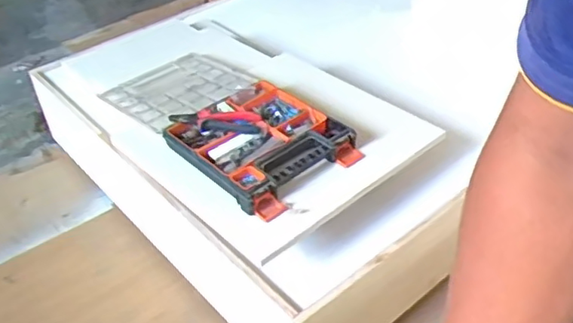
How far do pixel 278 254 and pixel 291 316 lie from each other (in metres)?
0.11

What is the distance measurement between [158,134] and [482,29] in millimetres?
1153

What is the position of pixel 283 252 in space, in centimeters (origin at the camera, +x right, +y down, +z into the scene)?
(-0.6, 16.2, 105.8)

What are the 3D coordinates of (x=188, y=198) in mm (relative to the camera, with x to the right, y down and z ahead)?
(-192, 73, 1161)

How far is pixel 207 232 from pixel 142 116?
35.7 centimetres

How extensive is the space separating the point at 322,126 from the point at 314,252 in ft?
0.90

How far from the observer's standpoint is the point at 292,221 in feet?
3.62

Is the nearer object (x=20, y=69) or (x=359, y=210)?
(x=359, y=210)

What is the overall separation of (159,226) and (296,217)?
1.483ft

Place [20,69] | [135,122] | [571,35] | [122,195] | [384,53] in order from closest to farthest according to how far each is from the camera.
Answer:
[571,35] → [135,122] → [122,195] → [384,53] → [20,69]

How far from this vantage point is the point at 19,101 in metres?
2.08

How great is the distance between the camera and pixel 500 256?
12.64 inches

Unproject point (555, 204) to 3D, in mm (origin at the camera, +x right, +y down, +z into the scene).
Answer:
(139, 22, 306)

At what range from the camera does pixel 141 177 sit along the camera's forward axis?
4.449 feet

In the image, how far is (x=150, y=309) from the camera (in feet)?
4.71

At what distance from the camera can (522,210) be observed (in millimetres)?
312

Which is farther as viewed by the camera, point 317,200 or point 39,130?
point 39,130

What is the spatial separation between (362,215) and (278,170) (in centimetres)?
18.6

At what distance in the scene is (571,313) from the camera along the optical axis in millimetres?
324

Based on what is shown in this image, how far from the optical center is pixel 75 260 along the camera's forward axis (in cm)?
153.2

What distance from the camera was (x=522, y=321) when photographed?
32.4cm

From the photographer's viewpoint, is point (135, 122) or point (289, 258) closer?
point (289, 258)

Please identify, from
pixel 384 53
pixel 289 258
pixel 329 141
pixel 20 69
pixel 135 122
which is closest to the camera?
pixel 289 258
